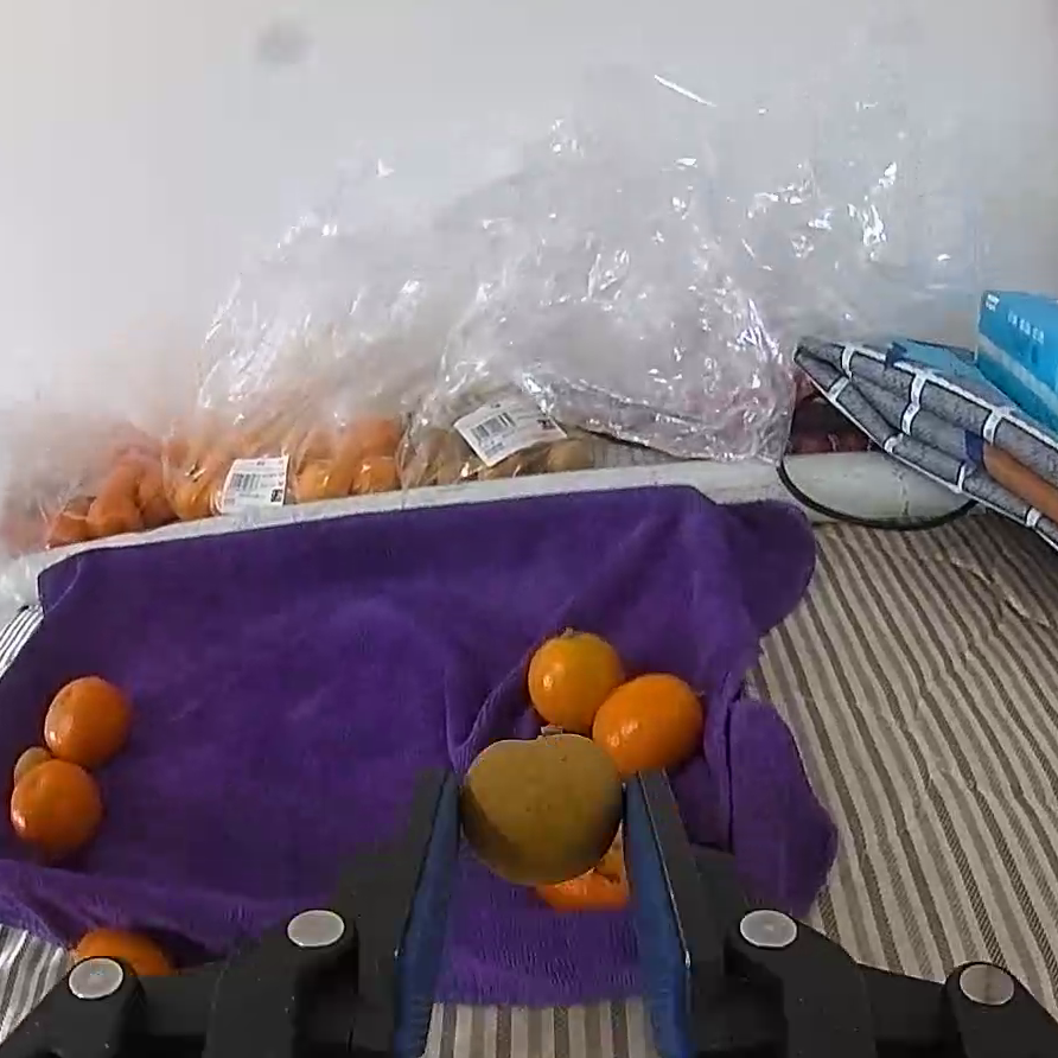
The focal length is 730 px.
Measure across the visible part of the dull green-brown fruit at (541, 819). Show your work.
Real size ≈ 2.5 cm
Edges: (541, 737), (541, 884)
Apparent size = 884 − 737 = 147 px
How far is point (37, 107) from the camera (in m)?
0.340
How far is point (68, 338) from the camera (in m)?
0.447
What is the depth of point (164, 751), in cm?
27.3
